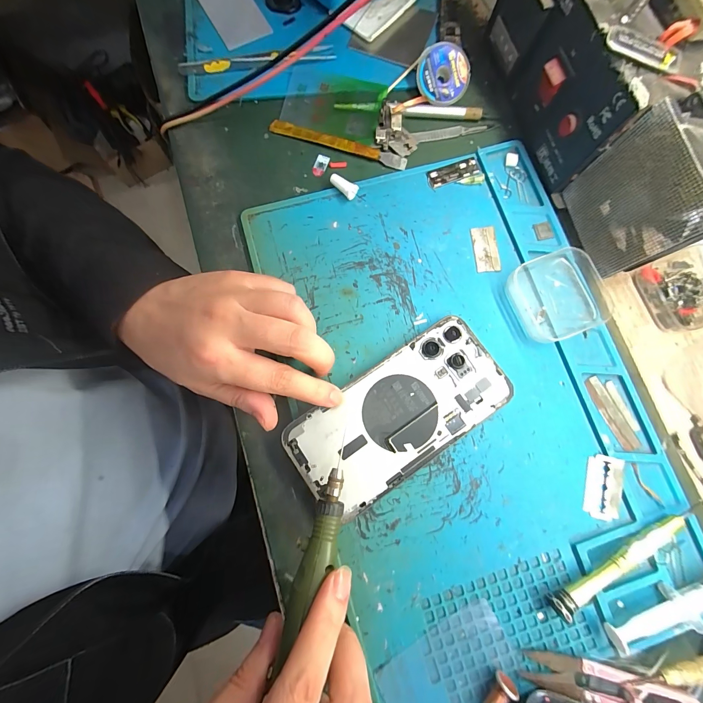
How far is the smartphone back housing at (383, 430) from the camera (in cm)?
21.6
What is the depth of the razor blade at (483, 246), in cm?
24.7
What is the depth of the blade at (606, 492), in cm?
21.5
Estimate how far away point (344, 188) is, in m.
0.245
